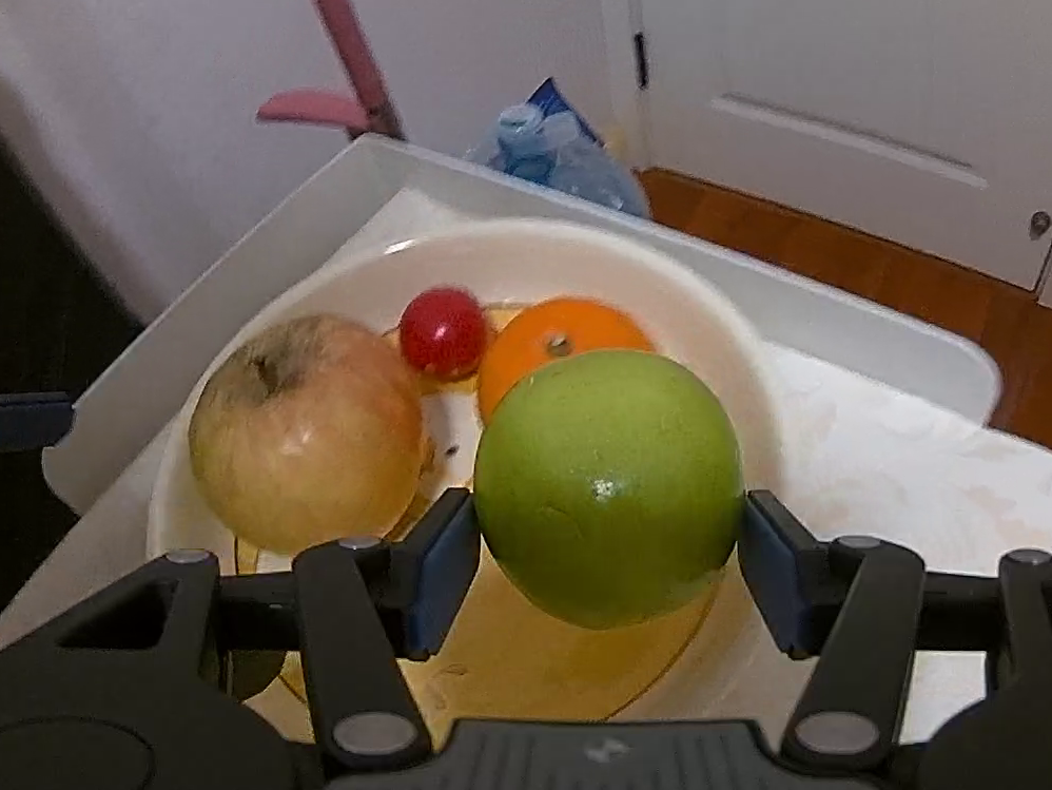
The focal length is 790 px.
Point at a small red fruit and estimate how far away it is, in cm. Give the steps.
Position in the image: (443, 325)
Endpoints: (443, 287), (443, 380)
Size in the image = 380 - 287 = 93 px
True size ~ 3.2 cm
Distance = focal length * true size / size in the image = 790 * 3.2 / 93 = 27.2 cm
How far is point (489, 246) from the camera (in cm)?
28.1
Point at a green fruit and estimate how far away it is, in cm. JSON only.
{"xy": [606, 468], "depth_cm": 12.1}
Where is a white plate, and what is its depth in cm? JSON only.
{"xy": [507, 658], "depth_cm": 20.8}
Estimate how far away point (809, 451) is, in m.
0.245
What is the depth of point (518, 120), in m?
0.860
